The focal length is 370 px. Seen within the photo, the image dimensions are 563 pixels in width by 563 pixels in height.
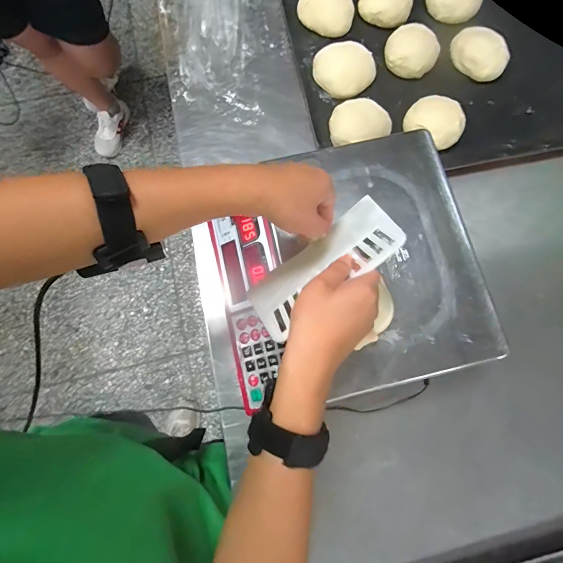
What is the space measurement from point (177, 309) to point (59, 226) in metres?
1.120

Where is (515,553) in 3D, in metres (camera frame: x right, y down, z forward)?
(0.283, 0.329, 0.443)

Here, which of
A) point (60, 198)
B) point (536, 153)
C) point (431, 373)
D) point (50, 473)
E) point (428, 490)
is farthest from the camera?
point (536, 153)

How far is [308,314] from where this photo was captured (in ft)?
0.929

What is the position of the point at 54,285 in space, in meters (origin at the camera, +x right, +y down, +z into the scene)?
(-0.802, 0.014, 1.295)

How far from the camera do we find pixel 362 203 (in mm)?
401

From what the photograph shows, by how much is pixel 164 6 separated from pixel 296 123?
1.065 ft

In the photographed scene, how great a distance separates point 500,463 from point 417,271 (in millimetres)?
277

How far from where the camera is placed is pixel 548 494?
464 millimetres

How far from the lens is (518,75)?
1.953 ft

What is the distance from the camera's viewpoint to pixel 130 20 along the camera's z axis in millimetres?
1568

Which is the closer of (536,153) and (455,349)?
(455,349)

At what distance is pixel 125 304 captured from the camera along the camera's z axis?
4.271 ft

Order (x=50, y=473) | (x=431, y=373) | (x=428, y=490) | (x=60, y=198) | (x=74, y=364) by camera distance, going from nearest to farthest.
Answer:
(x=60, y=198)
(x=50, y=473)
(x=431, y=373)
(x=428, y=490)
(x=74, y=364)

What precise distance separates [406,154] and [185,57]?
0.415 metres

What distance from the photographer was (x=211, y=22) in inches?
24.84

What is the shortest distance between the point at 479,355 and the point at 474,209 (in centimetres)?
26.7

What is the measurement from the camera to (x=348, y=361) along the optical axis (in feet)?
1.313

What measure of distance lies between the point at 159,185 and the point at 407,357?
1.005 ft

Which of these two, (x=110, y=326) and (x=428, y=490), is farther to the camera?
(x=110, y=326)

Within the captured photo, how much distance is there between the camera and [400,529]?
448 millimetres

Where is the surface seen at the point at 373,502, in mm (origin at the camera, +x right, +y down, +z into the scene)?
(117, 279, 463)

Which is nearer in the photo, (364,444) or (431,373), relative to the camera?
(431,373)
